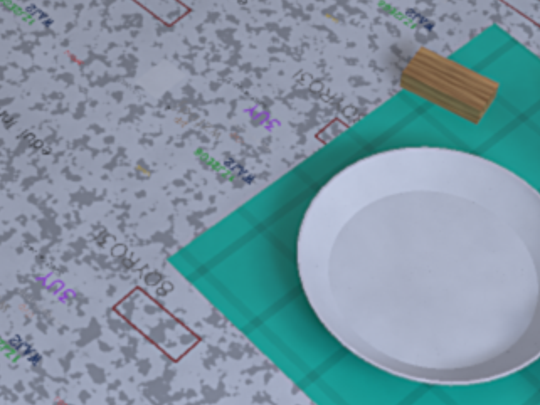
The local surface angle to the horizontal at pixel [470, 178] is 40 deg.
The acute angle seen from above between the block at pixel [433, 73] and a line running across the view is 31 deg.
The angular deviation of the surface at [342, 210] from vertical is 55 deg.
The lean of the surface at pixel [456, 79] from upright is 90 deg.
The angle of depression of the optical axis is 54 deg.
